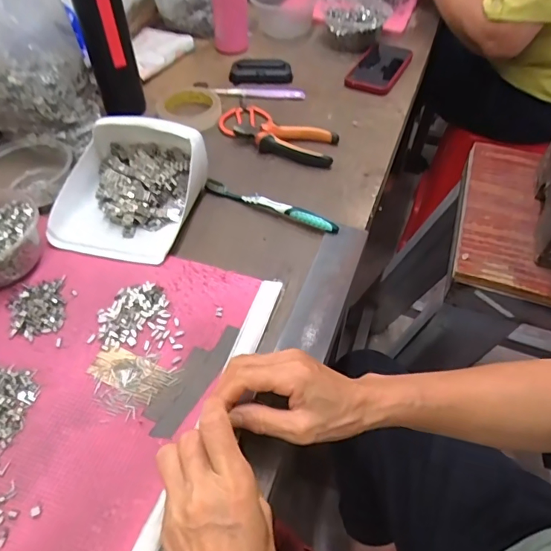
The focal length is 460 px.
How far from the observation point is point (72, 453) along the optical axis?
383 mm

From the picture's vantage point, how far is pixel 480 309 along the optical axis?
60.2cm

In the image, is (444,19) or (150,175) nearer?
(150,175)

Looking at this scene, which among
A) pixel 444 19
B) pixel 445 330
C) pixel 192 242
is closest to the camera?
pixel 192 242

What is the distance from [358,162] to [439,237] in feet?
1.007

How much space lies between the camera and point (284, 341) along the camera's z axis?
0.455 metres

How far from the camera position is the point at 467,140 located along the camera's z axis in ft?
3.900

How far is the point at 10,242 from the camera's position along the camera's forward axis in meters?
0.461

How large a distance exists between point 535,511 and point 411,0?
0.980 metres

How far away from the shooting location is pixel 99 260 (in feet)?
1.696

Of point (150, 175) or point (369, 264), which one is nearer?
point (150, 175)

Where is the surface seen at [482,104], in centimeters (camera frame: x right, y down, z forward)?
(58.0, -47.9, 126.6)

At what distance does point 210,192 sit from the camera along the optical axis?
23.51 inches

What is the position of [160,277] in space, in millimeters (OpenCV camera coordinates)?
(-125, 2, 499)

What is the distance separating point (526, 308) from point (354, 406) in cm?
33.3

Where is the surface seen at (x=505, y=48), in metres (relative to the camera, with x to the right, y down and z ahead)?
(0.475, -0.469, 0.931)

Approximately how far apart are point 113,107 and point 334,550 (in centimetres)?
93.3

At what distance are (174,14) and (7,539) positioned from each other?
34.94 inches

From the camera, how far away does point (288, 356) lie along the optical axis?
36.8 centimetres

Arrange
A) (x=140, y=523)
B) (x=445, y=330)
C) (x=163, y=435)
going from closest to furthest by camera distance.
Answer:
(x=140, y=523), (x=163, y=435), (x=445, y=330)

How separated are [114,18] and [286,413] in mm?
549

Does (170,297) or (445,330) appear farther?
(445,330)

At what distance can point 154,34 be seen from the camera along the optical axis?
2.710 ft
